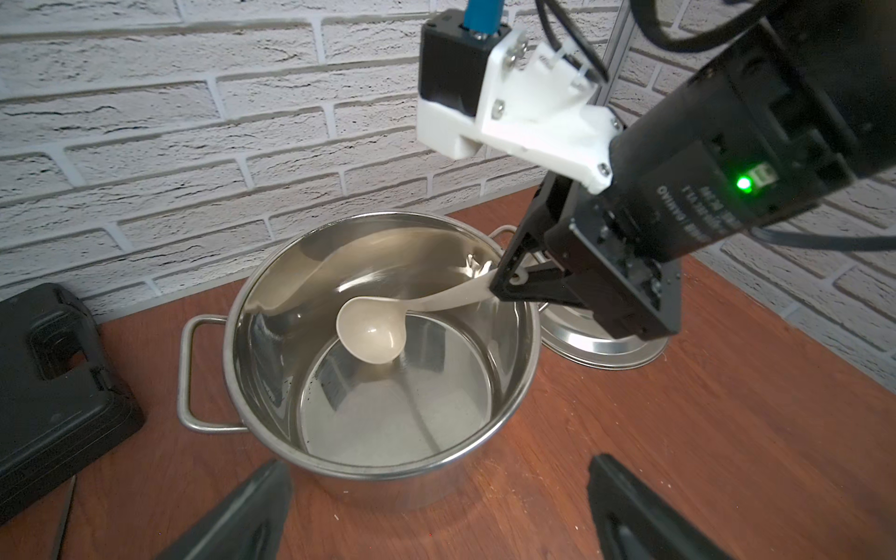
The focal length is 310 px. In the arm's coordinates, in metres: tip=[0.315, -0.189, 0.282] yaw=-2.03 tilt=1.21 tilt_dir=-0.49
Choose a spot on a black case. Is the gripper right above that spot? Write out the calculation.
Black case: pixel (70, 411)
Spot straight below the gripper: (419, 555)
Offset right in the picture ≈ -0.344 m
Offset up in the picture ≈ 0.099 m
Picture right, in the arm's axes = (cos(yaw), sin(yaw)) = (cos(-2.03), sin(-2.03)) = (-0.443, -0.896)
Picture up, in the arm's axes = (-sin(yaw), cos(yaw)) = (0.896, -0.443)
Move = offset right · picture right + offset up · picture up = -0.344 · (-0.443, -0.896) + 0.099 · (0.896, -0.443) = (0.241, 0.264) m
Goal = tip + move = (0.315, -0.189) + (0.241, 0.264) = (0.556, 0.075) m
Length of the move = √(0.241² + 0.264²) = 0.357 m
Lined up (within 0.02 m)? 0.357 ≥ 0.02, so no
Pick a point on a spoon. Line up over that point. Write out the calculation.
Spoon: pixel (371, 331)
Spot straight below the gripper: (419, 555)
Offset right in the picture ≈ -0.066 m
Offset up in the picture ≈ 0.188 m
Picture right, in the arm's axes = (cos(yaw), sin(yaw)) = (cos(-2.03), sin(-2.03)) = (-0.443, -0.896)
Picture up, in the arm's axes = (-sin(yaw), cos(yaw)) = (0.896, -0.443)
Move = offset right · picture right + offset up · picture up = -0.066 · (-0.443, -0.896) + 0.188 · (0.896, -0.443) = (0.198, -0.024) m
Goal = tip + move = (0.315, -0.189) + (0.198, -0.024) = (0.513, -0.213) m
Length of the move = √(0.198² + (-0.024)²) = 0.199 m
Lined up to begin with (within 0.02 m)? 0.199 ≥ 0.02, so no
